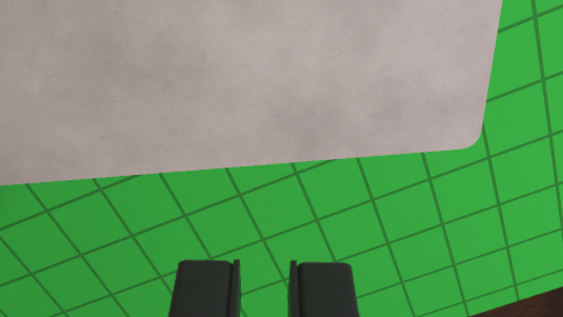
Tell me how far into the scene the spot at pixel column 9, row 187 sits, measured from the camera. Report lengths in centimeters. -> around 26.3 centimeters
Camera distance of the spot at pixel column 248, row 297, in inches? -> around 12.4 inches
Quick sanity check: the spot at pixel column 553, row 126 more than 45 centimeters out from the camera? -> no
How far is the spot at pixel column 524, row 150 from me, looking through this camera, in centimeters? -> around 27.8 centimeters
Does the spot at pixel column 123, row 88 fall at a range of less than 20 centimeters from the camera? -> no
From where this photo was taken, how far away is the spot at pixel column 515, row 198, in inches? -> around 11.6 inches
